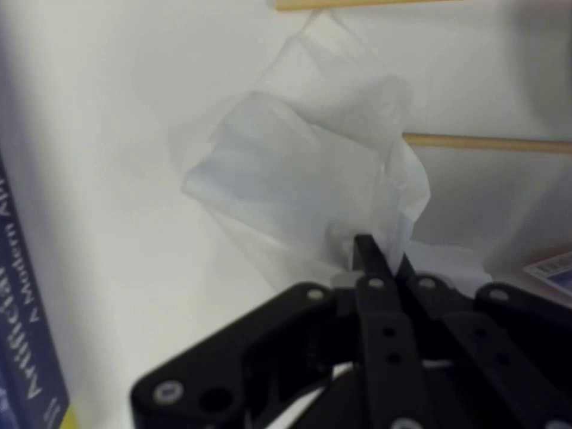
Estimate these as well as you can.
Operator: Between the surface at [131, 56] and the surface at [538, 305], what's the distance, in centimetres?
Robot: Around 16.8 cm.
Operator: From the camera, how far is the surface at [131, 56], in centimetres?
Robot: Roughly 17.7 cm from the viewpoint.
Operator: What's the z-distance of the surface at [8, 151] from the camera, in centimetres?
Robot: Roughly 18.1 cm.
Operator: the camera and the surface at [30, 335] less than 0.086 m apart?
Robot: No.
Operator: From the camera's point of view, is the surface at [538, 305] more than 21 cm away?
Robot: No.
